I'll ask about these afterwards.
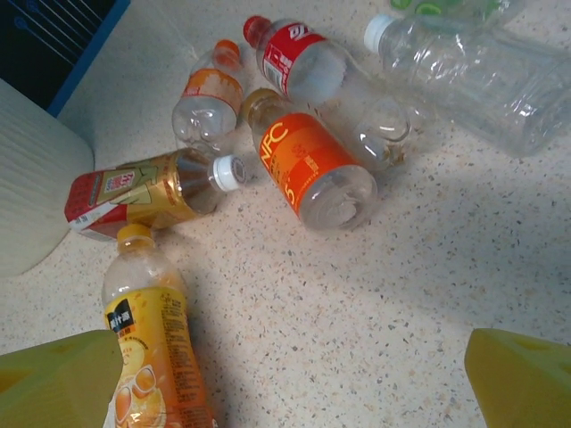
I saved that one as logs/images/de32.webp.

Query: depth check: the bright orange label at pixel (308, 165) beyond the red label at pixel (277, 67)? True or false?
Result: false
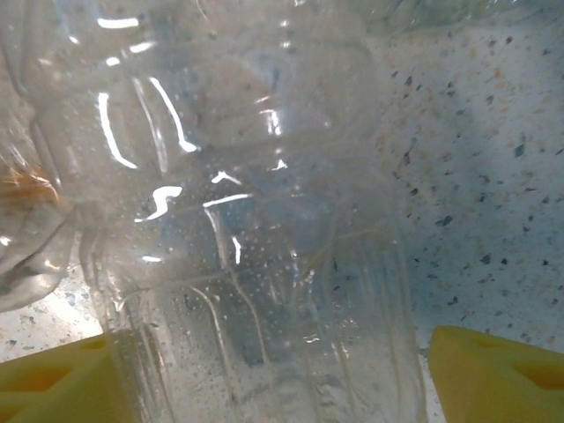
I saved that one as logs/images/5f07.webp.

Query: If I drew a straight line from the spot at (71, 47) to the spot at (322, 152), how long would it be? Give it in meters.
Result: 0.078m
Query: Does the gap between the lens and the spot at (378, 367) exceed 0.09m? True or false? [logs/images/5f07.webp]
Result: true
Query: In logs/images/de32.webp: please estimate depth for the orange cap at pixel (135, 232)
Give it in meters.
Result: 0.318m
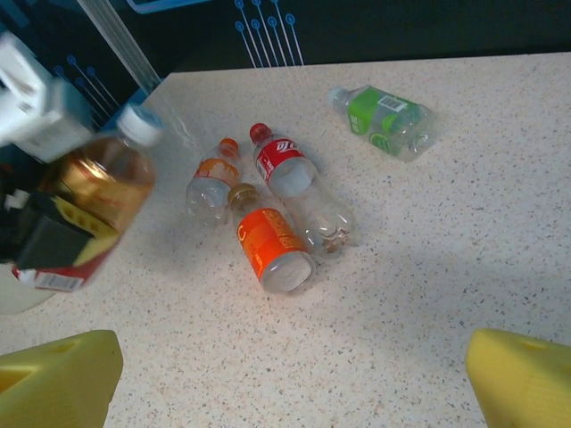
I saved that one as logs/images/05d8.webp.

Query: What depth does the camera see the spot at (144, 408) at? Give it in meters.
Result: 0.347m
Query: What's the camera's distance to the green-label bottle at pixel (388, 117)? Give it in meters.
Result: 0.410m
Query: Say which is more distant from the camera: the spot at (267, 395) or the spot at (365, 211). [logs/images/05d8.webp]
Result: the spot at (365, 211)
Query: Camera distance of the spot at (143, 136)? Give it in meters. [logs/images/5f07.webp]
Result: 0.102m
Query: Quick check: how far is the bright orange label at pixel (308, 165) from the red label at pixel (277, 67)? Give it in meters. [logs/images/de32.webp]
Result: 0.120m
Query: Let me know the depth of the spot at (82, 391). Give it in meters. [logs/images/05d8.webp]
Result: 0.078m
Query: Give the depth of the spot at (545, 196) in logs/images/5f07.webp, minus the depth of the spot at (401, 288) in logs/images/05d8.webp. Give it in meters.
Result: -0.228m
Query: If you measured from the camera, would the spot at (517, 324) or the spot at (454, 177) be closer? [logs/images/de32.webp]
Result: the spot at (517, 324)
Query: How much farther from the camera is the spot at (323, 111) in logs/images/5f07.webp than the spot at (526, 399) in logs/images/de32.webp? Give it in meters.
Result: 0.033m
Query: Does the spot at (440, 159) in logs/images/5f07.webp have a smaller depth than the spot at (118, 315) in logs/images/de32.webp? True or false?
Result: true
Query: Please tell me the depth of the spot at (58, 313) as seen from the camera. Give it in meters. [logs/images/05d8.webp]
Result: 0.466m
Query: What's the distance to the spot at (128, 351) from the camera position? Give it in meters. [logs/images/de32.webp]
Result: 0.240m
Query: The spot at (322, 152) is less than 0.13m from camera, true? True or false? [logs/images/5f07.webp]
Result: true
